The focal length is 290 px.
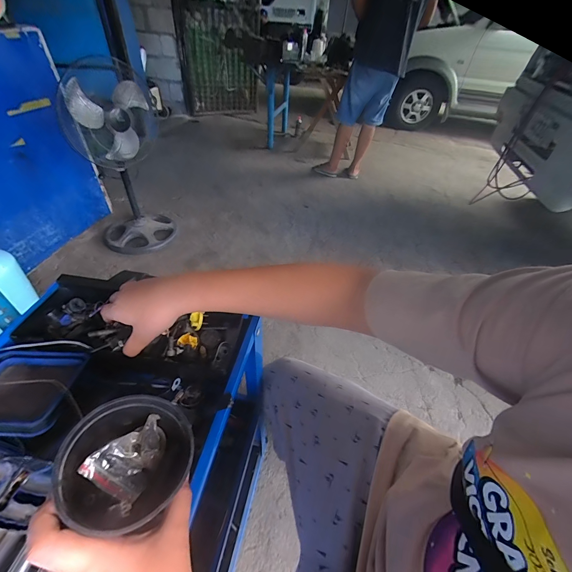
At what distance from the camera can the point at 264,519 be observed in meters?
0.832

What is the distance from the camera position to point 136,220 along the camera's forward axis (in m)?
1.662

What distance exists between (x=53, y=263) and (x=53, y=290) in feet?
4.177

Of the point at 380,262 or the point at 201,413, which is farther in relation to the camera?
the point at 380,262

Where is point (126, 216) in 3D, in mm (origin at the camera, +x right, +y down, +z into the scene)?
(-928, -404, 1708)

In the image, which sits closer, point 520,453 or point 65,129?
point 520,453

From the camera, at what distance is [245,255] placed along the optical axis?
5.461ft

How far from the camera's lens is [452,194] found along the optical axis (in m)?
2.363

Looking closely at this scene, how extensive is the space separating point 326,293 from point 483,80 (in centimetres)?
262.4

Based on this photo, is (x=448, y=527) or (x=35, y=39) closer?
(x=448, y=527)

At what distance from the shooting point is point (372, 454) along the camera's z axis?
16.70 inches

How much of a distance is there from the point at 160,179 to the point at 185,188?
5.98 inches

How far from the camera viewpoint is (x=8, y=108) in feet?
3.809

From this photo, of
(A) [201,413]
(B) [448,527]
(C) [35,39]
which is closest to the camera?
(B) [448,527]

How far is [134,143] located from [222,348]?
4.326ft

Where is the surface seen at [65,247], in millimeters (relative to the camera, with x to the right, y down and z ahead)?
(-1158, -205, 1540)

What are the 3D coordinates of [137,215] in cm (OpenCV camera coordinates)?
(-82.7, -39.2, 162.9)

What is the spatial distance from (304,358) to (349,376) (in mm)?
195

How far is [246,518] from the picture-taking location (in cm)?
80.9

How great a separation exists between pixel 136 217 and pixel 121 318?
1.480 m

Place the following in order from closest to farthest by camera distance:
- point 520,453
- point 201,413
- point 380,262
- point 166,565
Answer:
point 520,453 → point 166,565 → point 201,413 → point 380,262

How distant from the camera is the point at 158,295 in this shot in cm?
35.2

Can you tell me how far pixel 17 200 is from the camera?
1284 millimetres
